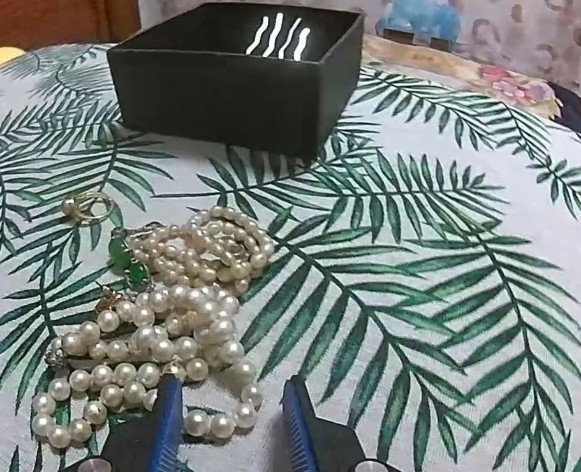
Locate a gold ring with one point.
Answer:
[89,208]

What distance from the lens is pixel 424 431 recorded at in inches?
4.87

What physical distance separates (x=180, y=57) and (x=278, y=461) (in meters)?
0.196

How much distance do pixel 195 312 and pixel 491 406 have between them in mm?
108

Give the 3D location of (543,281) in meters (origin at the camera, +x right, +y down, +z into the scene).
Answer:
(0.118, 0.018, 0.175)

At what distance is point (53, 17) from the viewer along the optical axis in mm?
1035

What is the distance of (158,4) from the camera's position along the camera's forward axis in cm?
212.9

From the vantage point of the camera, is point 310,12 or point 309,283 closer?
point 309,283

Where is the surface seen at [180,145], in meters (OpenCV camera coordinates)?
(-0.063, -0.054, 0.243)

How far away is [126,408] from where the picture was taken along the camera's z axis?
125mm

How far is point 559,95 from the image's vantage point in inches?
44.96

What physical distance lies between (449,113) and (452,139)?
0.036 metres

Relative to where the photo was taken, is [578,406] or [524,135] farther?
[524,135]

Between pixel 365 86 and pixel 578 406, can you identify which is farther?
pixel 365 86

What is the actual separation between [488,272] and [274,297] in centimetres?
9.6

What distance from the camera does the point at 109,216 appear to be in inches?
7.72

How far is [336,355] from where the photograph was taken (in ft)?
0.474

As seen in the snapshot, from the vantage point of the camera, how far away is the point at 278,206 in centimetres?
20.3

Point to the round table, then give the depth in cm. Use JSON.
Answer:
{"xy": [478, 301], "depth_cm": 16.4}
